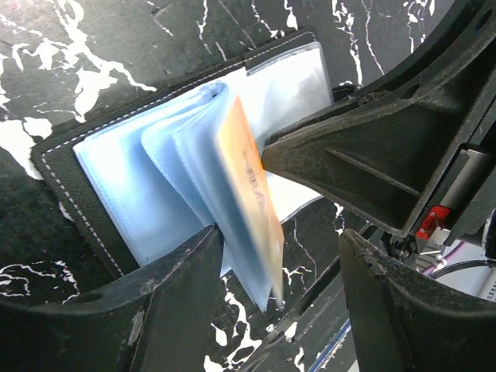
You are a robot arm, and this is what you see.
Do you know how far the fingertips are from the gold credit card at <234, 142>? Measure in mm. Use a full sentence. The distance from the fingertips to the gold credit card at <234, 142> is 43 mm.
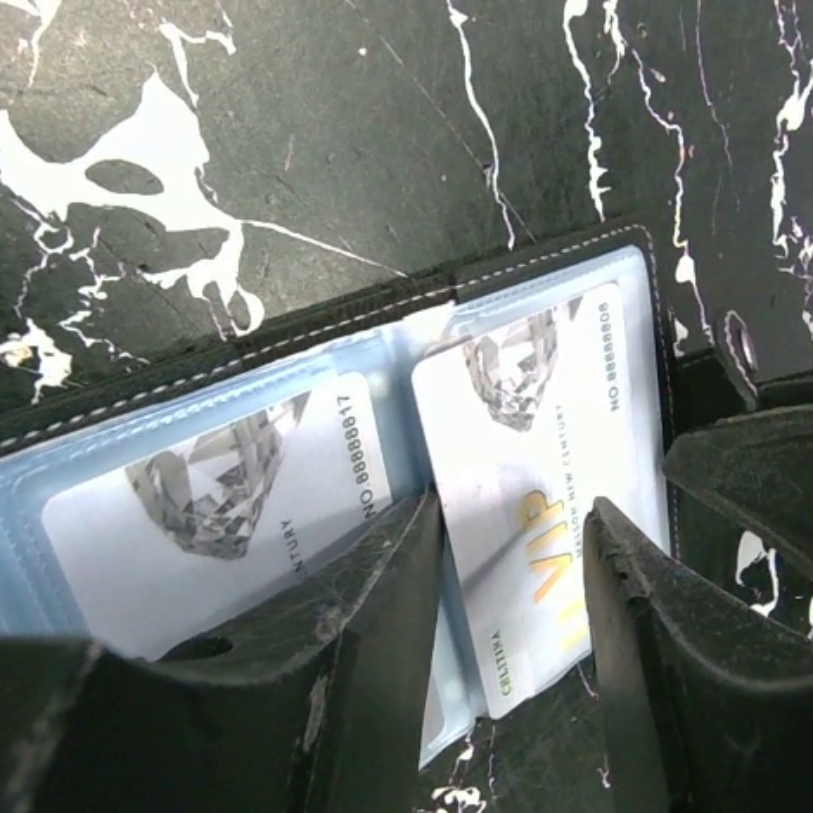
Do you know how far the fingertips are from the white credit card at <519, 390>? Measure in mm. Use a full sentence. The distance from the fingertips to the white credit card at <519, 390> is 24 mm.
